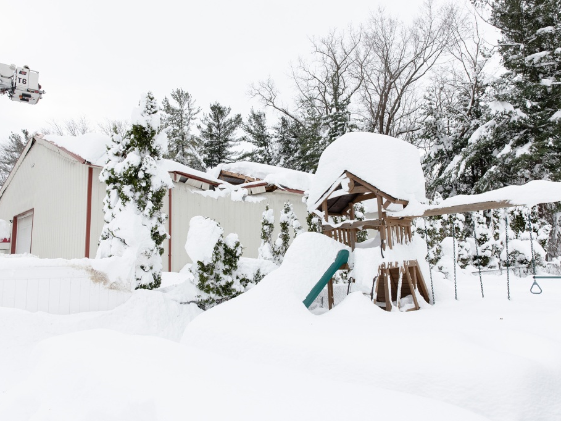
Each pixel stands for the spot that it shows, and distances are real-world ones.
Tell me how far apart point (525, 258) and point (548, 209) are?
323 cm

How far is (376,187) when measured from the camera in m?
5.37

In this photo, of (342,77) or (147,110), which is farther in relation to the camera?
(342,77)

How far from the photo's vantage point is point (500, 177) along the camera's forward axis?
1574 centimetres

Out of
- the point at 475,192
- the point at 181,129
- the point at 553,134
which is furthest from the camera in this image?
the point at 181,129

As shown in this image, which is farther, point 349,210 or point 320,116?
point 320,116

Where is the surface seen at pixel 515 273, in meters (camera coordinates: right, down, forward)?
(7.32, 1.97, 11.10)

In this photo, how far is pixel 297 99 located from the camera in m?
25.3

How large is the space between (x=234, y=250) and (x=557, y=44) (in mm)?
16650

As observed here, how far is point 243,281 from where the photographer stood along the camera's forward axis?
6.17m

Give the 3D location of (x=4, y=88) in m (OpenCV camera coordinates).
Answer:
(-9.50, -4.19, 11.63)

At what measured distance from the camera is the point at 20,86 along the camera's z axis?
11.8m

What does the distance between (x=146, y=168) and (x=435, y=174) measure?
57.8 ft

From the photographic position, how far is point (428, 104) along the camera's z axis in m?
19.4

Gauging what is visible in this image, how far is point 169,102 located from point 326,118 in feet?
42.5

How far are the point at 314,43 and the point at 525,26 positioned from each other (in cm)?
1223

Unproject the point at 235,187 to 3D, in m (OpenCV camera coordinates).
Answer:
(-1.58, -0.81, 12.09)

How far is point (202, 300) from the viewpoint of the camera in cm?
587

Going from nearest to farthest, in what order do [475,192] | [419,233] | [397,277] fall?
[397,277]
[419,233]
[475,192]

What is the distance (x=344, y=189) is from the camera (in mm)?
5612

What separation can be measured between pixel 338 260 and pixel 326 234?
737 millimetres

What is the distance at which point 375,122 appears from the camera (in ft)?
76.9
